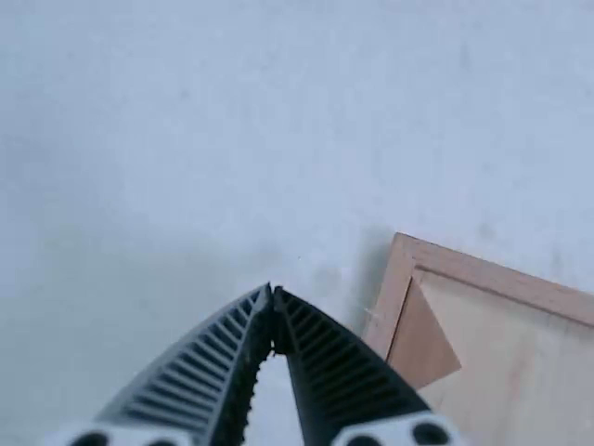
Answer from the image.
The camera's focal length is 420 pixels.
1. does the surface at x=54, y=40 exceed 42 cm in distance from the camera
no
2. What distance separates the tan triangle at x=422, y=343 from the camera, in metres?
It's about 0.159 m away.
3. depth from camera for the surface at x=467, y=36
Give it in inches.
Around 7.1 in.
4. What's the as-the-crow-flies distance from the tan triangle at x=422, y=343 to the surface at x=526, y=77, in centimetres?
About 11.7 cm apart.
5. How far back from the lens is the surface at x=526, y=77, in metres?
Roughly 0.175 m.
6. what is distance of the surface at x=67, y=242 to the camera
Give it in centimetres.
18.0 cm or so.
